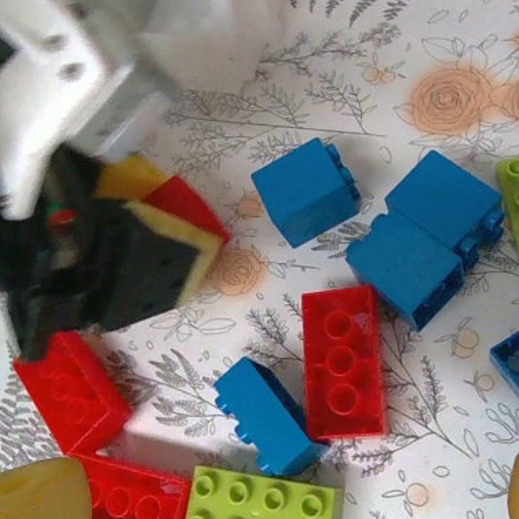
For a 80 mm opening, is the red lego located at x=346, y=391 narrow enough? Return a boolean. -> True
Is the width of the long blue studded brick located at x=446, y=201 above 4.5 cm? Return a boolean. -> False
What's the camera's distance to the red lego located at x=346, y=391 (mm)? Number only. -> 227
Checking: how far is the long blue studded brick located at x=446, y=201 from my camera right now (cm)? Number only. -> 22.8
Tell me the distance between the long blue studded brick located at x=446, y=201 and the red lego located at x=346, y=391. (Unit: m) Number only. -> 0.091
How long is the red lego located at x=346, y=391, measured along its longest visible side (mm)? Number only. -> 63
